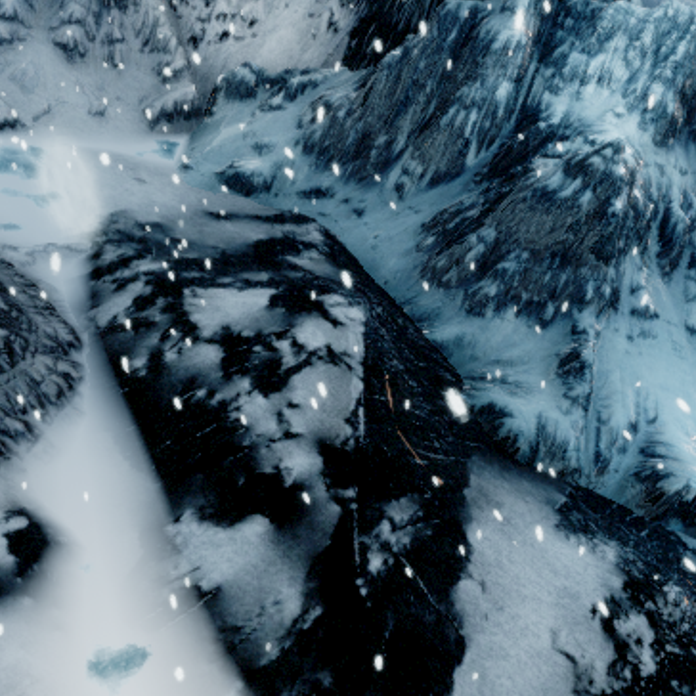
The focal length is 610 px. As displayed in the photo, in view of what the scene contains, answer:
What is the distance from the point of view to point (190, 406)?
256 inches

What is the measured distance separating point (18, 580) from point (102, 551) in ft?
2.51

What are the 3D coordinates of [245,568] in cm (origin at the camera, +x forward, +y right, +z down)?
(547, -91, 199)

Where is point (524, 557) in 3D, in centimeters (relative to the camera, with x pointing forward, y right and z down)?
(628, 186, 220)

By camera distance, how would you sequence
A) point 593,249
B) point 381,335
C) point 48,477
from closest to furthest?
point 48,477, point 381,335, point 593,249

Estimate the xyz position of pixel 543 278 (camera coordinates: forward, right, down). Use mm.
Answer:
(9120, 2959, -1038)

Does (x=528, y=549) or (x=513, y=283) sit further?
(x=513, y=283)

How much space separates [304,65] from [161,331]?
25.9 ft

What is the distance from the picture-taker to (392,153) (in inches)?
434

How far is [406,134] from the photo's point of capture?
1098cm

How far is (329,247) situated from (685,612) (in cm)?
691

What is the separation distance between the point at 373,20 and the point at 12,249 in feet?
26.0

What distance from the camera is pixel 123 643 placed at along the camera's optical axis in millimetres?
5122

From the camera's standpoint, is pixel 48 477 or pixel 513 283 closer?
pixel 48 477

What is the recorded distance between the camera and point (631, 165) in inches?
369

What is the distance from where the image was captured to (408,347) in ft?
25.8

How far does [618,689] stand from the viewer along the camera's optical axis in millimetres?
5414

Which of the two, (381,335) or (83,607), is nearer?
(83,607)

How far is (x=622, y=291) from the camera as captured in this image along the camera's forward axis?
9.58 meters

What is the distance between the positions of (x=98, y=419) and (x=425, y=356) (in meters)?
4.00

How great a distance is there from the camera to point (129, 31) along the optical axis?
1193 centimetres

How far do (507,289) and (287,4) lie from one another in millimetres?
7942

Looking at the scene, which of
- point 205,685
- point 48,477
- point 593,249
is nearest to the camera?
point 205,685
